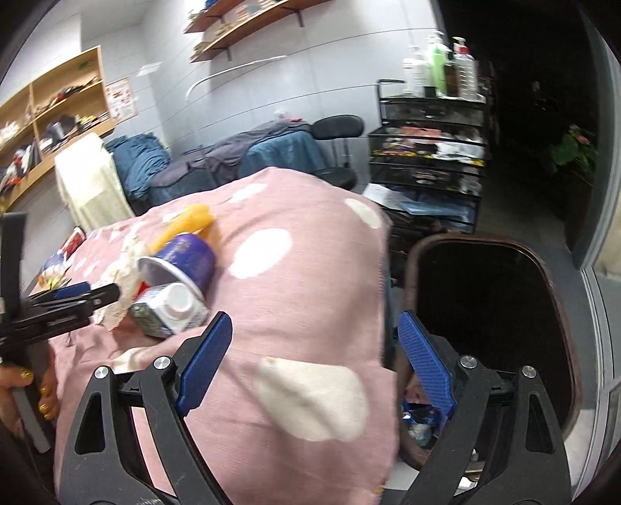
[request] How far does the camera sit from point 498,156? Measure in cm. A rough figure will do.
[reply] 228 cm or so.
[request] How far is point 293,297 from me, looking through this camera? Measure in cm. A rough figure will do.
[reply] Point 293,297 sits about 19 cm away.
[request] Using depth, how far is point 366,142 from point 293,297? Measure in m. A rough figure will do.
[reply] That's roughly 1.21 m.
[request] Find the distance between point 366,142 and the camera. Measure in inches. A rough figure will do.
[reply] Point 366,142 sits about 47 in away.
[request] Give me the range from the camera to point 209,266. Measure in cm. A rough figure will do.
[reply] 24 cm, roughly.
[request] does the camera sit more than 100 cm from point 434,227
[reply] No
